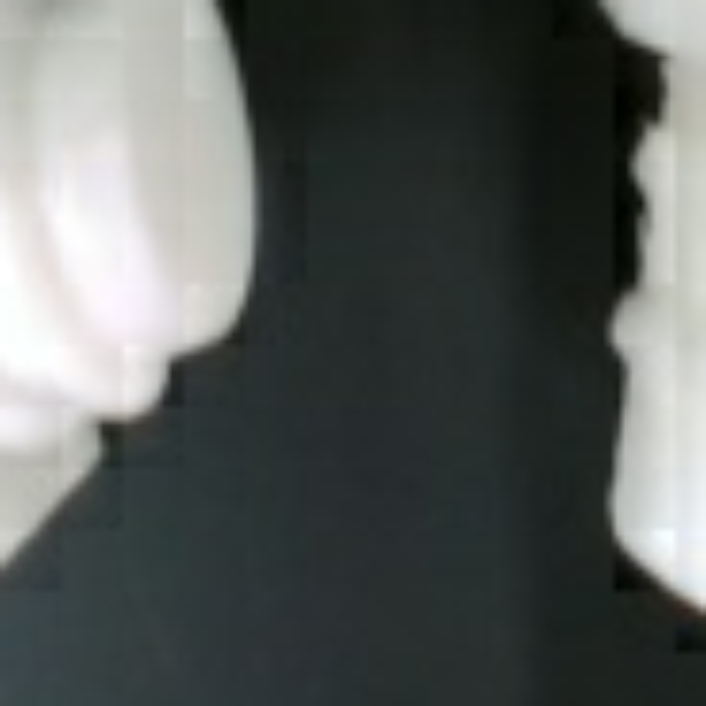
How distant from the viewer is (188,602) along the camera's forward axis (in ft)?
0.471

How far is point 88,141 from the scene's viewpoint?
0.346ft

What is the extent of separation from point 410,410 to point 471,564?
1.2 centimetres

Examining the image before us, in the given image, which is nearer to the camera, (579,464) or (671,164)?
(671,164)

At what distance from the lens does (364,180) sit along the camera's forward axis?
0.443 ft

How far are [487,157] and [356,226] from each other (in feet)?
0.049

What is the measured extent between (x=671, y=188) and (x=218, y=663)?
63 mm

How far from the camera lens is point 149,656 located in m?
0.145

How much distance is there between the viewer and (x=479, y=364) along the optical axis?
0.447 feet

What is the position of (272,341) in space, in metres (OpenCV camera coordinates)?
(-0.009, -0.001, 0.138)

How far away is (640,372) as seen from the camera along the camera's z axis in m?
0.114

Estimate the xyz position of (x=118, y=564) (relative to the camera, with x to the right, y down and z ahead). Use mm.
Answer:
(-26, 13, 144)

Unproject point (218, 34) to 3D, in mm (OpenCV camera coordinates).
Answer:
(-12, -17, 117)

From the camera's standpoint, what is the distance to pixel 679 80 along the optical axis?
0.106 meters

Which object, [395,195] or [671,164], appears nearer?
[671,164]

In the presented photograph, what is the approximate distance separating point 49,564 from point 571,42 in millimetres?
67

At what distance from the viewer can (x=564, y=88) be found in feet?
0.430

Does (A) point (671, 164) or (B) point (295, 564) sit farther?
(B) point (295, 564)

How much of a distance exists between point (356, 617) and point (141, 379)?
0.126 ft

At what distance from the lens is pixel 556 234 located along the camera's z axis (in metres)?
0.133
